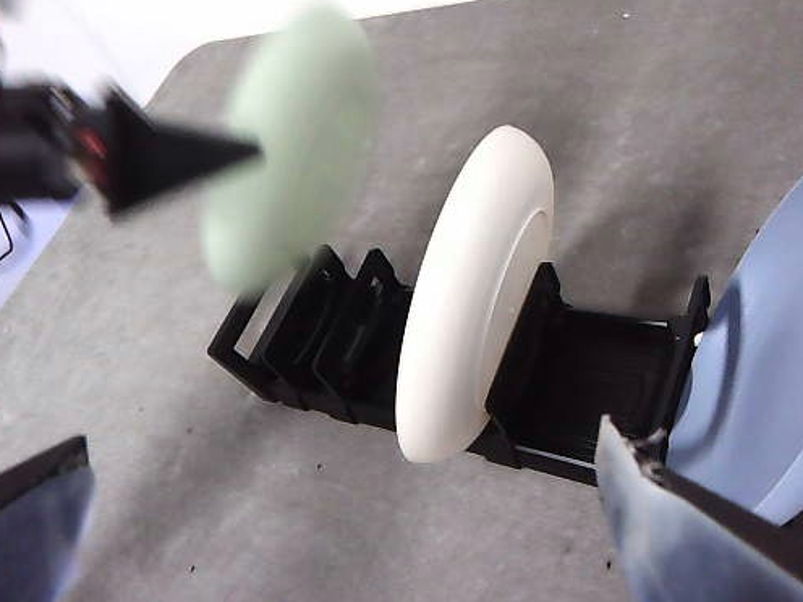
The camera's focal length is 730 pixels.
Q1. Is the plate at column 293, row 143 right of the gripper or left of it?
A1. Left.

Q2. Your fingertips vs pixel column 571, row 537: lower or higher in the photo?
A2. Higher.

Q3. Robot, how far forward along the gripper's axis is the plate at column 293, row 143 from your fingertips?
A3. Around 292 mm.

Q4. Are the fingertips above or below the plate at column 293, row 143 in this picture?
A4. Below.

